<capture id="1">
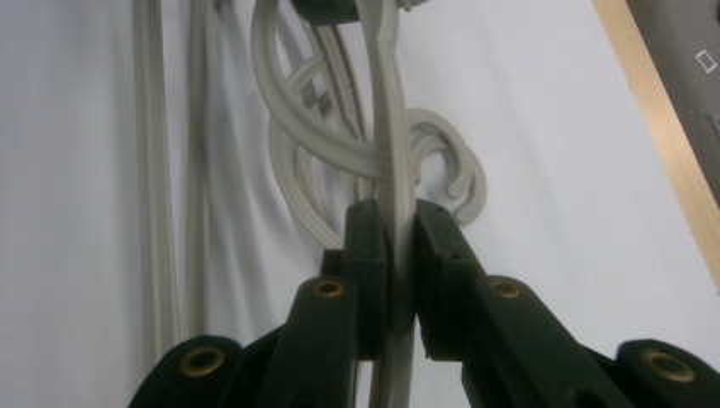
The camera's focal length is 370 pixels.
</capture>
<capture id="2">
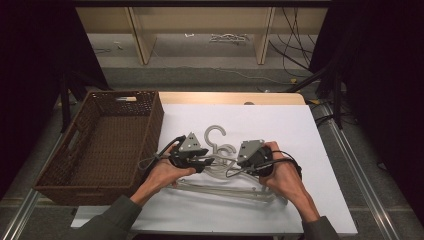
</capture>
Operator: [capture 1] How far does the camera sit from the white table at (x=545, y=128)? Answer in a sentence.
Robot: It's 29.3 centimeters away.
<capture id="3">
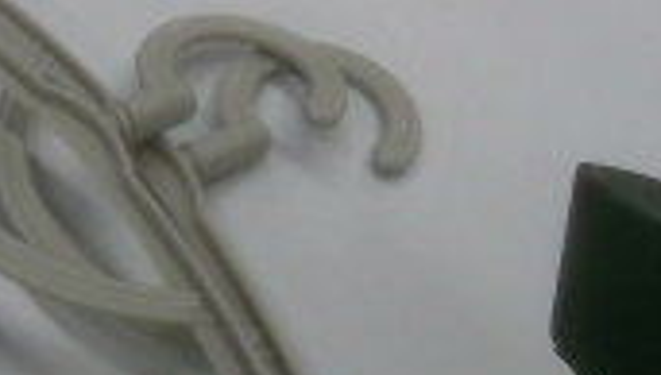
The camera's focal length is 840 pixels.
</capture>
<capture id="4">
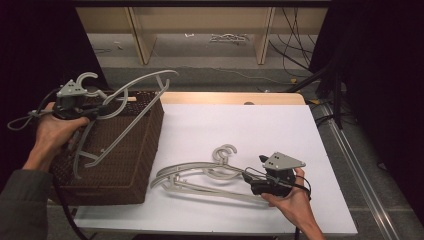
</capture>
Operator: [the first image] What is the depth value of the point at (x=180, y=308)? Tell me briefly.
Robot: Approximately 17.9 centimeters.
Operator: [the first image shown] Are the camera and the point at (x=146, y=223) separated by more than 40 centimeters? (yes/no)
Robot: No.
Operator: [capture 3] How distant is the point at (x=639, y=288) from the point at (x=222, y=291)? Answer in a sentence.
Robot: That's roughly 13.9 centimeters.
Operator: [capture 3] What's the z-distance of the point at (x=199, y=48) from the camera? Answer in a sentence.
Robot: I'd estimate 27.9 centimeters.
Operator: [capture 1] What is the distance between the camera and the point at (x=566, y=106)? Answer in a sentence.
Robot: The camera is 30.8 centimeters from the point at (x=566, y=106).
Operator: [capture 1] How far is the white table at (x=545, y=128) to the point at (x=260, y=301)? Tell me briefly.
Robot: approx 25.0 centimeters
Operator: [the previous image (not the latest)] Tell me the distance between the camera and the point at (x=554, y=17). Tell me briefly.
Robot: 32.6 centimeters, roughly.
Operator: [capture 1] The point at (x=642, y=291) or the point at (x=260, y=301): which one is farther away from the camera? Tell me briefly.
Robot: Looks like the point at (x=642, y=291).
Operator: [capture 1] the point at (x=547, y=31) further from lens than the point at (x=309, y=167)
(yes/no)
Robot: Yes.
